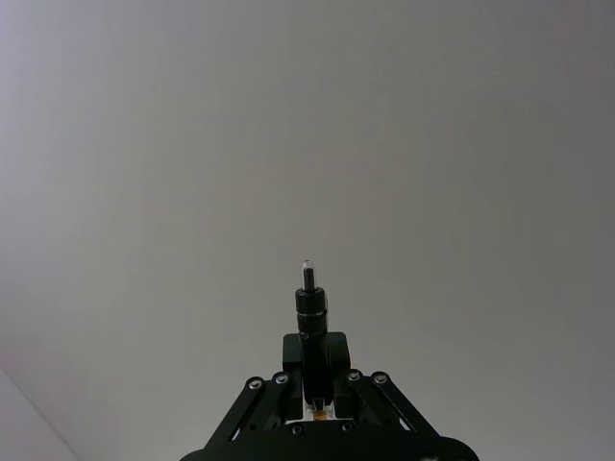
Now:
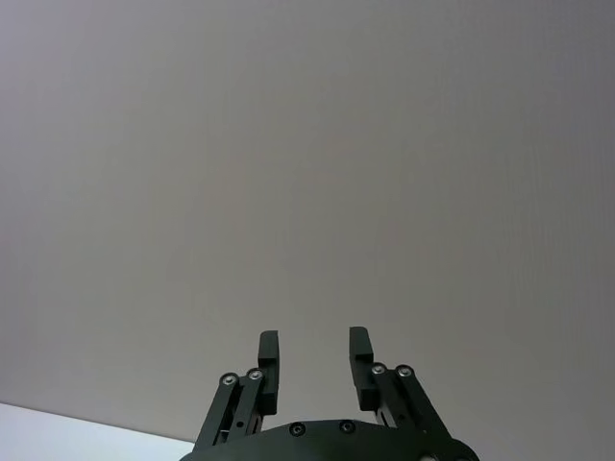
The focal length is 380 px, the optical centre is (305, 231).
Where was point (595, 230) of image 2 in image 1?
[563, 193]
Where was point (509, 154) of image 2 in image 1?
[456, 150]
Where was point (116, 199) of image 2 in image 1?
[150, 288]
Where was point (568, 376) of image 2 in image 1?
[601, 336]
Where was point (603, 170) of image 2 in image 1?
[545, 137]
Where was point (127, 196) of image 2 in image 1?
[158, 283]
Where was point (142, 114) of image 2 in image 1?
[146, 213]
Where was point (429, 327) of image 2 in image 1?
[451, 325]
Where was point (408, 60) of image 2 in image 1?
[338, 100]
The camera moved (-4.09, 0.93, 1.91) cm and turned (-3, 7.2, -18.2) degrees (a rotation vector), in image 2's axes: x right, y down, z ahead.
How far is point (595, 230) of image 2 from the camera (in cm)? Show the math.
Same point in image 1: (563, 193)
Lens distortion: small
With the camera's turn undone = (563, 193) rotated by (3, -7.2, 18.2) degrees = (501, 246)
Disparity in x = 501 - 595 = -94 px
Pixels from centre = 501 - 305 = 196 px
Depth = (focal length * move right - pixels from centre * move ahead) / disparity = (380 * (-4.09) - 196 * 1.91) / (-94) = (-1554.2 - 374.36) / (-94) = -1928.56 / (-94) = 20.5 cm
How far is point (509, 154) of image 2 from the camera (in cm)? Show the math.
Same point in image 1: (456, 150)
Lens distortion: small
With the camera's turn undone = (456, 150) rotated by (3, -7.2, 18.2) degrees = (425, 176)
Disparity in x = 425 - 509 = -84 px
Pixels from centre = 425 - 305 = 120 px
Depth = (focal length * move right - pixels from centre * move ahead) / disparity = (380 * (-4.09) - 120 * 1.91) / (-84) = (-1554.2 - 229.2) / (-84) = -1783.4 / (-84) = 21.2 cm
